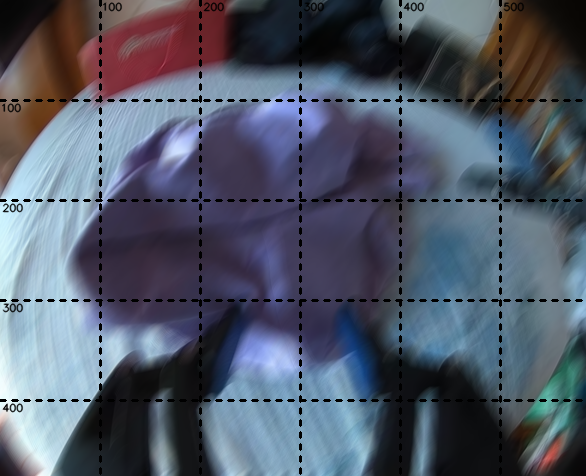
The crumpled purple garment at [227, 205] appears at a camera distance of 11.7 centimeters.
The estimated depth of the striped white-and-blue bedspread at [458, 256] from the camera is 19.0 centimeters.
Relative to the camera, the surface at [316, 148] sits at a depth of 12.4 centimeters.
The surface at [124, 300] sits 9.8 centimeters from the camera.
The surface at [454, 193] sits 22.7 centimeters from the camera.
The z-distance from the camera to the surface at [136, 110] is 23.7 centimeters.
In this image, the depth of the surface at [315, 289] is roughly 12.7 centimeters.
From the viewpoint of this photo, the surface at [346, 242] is 14.5 centimeters away.
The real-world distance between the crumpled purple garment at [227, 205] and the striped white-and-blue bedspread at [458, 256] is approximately 22.5 centimeters.
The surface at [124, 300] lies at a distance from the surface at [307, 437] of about 14.9 centimeters.
